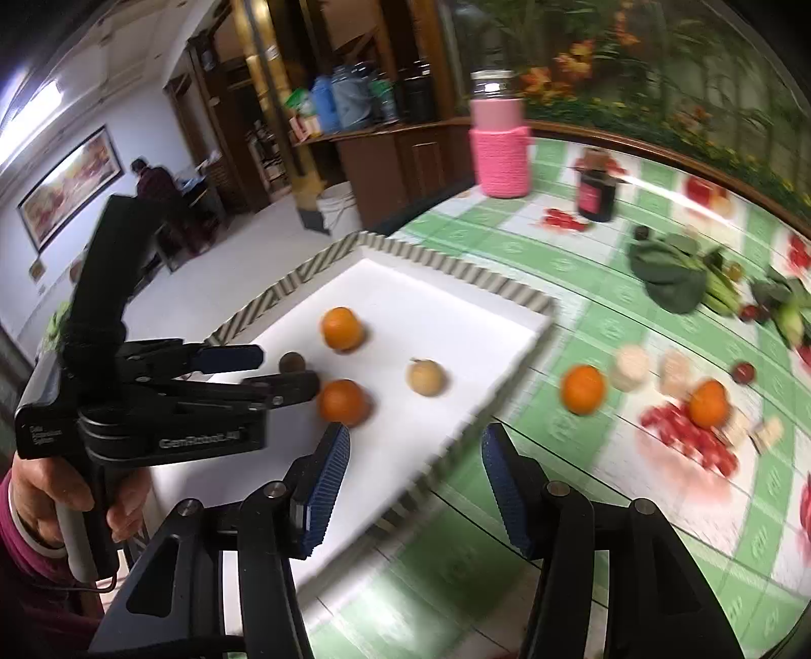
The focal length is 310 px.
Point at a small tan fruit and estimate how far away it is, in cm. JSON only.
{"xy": [426, 378], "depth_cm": 19.0}
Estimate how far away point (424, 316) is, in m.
0.254
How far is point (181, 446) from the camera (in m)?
0.088
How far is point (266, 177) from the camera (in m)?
3.520
